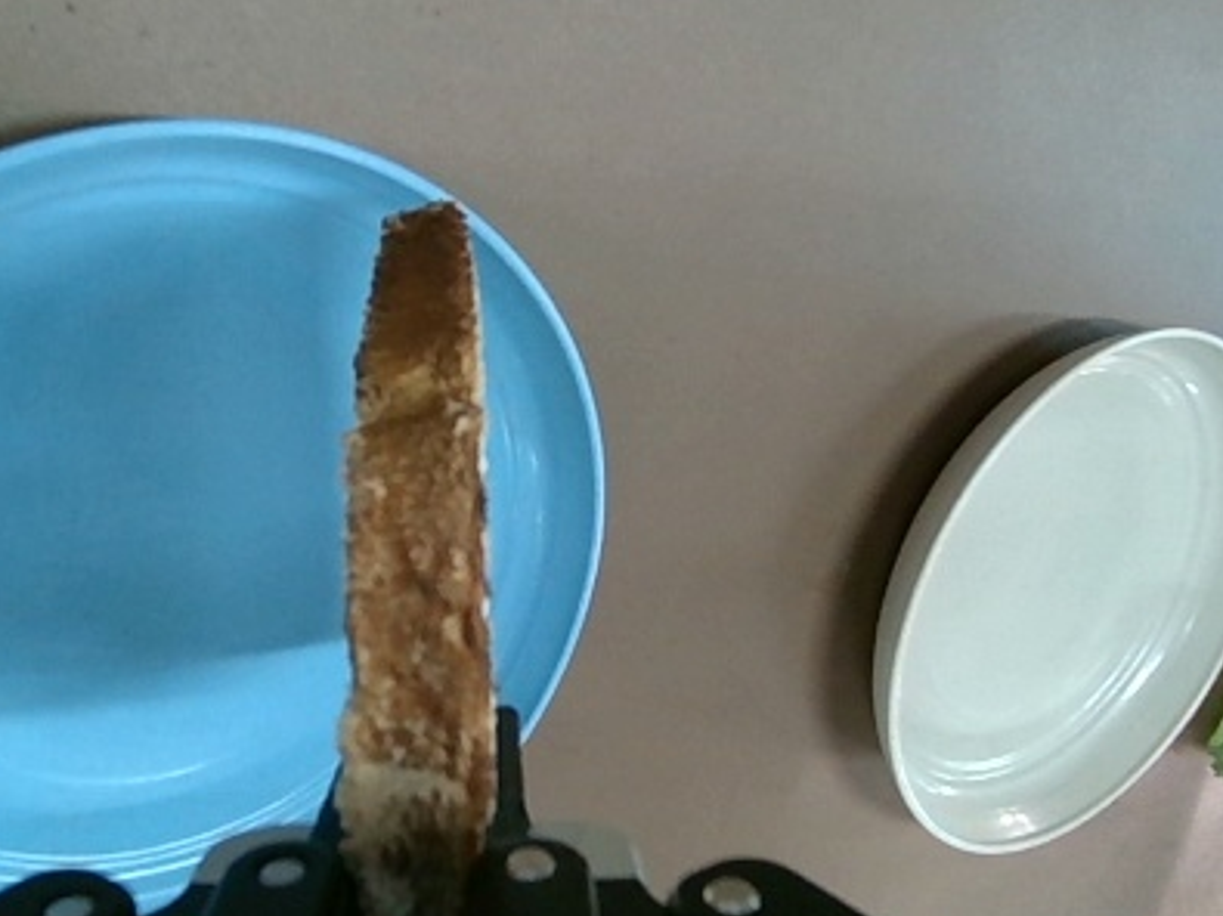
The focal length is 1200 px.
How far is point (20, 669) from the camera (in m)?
0.253
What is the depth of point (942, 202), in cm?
36.2
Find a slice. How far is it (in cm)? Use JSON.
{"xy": [419, 744], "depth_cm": 11.3}
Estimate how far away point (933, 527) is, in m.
0.373
